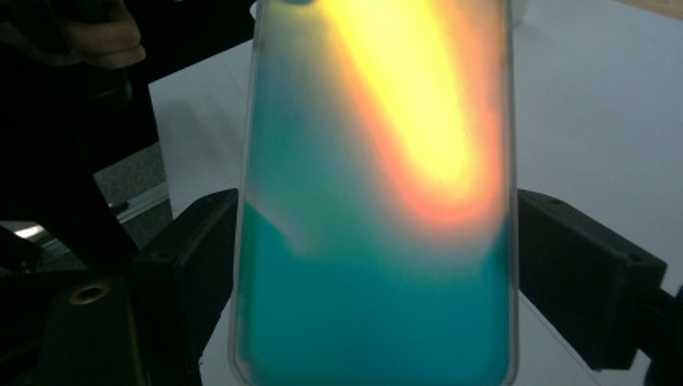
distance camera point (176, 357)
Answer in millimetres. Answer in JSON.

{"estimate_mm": 63}

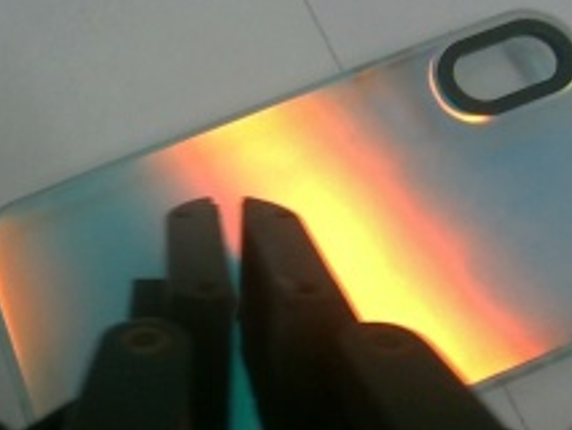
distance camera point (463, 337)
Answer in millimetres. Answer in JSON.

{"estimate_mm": 136}

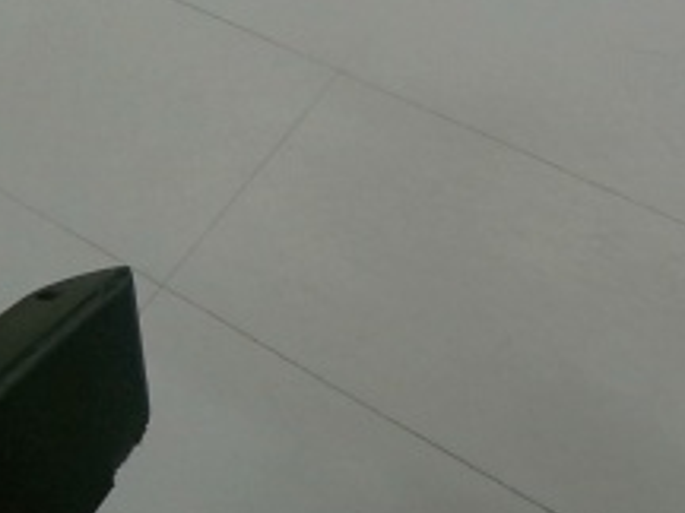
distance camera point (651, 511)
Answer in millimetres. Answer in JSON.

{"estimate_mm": 161}

